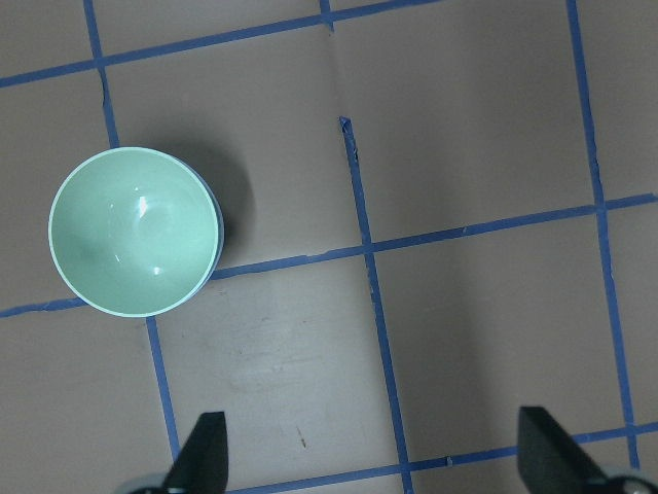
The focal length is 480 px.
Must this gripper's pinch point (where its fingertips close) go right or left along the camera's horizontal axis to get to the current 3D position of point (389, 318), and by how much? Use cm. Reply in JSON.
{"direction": "right", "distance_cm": 4.8}

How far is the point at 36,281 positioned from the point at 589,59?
0.618m

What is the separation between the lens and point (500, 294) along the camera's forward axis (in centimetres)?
49.6

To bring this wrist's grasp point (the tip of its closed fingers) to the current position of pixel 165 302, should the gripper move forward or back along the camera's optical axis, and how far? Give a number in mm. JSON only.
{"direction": "forward", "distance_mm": 287}

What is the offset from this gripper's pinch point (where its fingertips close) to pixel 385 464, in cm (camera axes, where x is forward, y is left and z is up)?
(35.0, -4.5, -17.3)

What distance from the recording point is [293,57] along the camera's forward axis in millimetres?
487

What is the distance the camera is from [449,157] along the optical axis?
489 millimetres

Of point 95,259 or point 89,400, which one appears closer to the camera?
point 95,259

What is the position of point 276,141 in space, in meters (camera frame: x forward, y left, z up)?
(0.492, 0.058, 0.111)

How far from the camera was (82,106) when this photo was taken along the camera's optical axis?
0.496m

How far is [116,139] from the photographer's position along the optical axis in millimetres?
498

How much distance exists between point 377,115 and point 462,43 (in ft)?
0.363

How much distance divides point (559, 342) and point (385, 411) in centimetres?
19.6

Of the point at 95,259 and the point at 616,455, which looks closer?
the point at 95,259

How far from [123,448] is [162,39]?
43.5cm

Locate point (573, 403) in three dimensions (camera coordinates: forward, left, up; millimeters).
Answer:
(501, -254, -163)

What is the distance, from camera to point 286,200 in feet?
1.627

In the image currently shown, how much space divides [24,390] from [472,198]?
0.522m

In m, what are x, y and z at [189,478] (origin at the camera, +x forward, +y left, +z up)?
(0.110, 0.033, -0.053)

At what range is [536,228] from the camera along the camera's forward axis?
0.491 metres

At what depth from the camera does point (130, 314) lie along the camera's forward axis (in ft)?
1.393

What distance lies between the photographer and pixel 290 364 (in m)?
0.506

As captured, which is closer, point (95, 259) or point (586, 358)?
point (95, 259)

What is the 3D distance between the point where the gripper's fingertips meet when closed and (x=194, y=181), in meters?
0.337

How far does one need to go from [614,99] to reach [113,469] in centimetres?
65.4
